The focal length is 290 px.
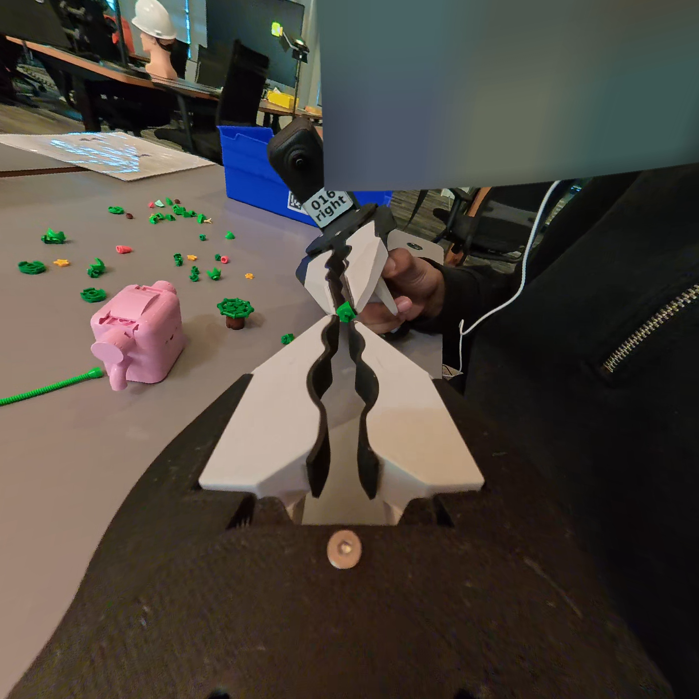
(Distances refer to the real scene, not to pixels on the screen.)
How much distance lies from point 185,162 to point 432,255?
55.0cm

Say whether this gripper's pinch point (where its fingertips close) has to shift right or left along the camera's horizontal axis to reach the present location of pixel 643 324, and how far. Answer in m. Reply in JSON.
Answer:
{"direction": "right", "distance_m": 0.156}

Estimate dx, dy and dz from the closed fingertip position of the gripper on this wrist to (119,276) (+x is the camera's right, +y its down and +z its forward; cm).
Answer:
(-21.8, -5.5, 12.6)

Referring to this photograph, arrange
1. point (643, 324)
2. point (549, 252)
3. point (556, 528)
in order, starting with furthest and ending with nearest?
point (549, 252) > point (643, 324) > point (556, 528)

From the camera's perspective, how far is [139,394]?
192 mm

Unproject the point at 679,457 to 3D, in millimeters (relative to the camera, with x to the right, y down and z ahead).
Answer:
(145, 47, 128)

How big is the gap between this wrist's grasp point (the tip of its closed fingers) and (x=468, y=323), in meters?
0.240

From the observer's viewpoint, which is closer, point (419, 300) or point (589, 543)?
point (589, 543)

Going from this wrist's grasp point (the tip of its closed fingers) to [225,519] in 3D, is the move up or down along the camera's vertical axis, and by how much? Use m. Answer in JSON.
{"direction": "down", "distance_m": 0.048}

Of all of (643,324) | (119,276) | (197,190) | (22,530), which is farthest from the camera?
(197,190)

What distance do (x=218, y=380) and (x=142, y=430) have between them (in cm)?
5.6

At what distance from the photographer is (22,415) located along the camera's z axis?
6.42 inches

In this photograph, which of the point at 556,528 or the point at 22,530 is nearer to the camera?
the point at 556,528

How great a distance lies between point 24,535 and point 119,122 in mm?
2999

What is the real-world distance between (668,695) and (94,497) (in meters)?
0.249

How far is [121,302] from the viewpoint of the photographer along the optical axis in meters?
0.179

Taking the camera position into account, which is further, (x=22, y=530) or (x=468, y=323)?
(x=468, y=323)

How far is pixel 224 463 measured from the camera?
68 millimetres

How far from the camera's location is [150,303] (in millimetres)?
186

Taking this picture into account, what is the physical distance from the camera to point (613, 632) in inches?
1.76

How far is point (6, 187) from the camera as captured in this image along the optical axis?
0.347 metres

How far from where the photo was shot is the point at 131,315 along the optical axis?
17.6cm

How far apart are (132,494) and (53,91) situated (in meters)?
6.055

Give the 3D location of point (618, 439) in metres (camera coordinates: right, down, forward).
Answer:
(0.140, 0.047, 0.152)

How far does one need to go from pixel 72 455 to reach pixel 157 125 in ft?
10.200

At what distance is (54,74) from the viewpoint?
8.736 ft

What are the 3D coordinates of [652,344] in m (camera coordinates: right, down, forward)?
(0.155, -0.003, 0.150)
